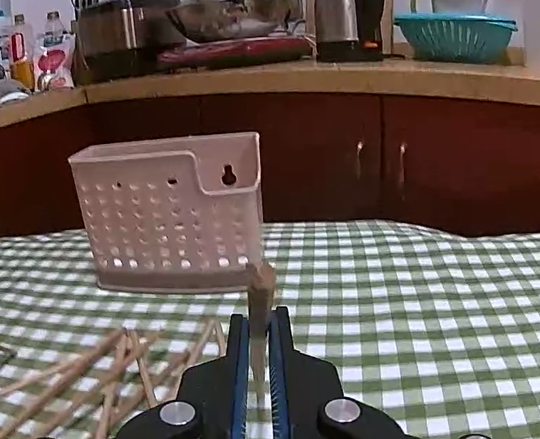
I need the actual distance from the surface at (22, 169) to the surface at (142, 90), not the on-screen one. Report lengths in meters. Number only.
0.323
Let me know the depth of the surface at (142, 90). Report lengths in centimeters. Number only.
87.9
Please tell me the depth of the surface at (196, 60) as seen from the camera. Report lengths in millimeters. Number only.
919
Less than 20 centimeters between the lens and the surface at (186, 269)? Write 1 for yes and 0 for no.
0
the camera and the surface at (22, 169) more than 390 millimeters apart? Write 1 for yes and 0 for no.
1
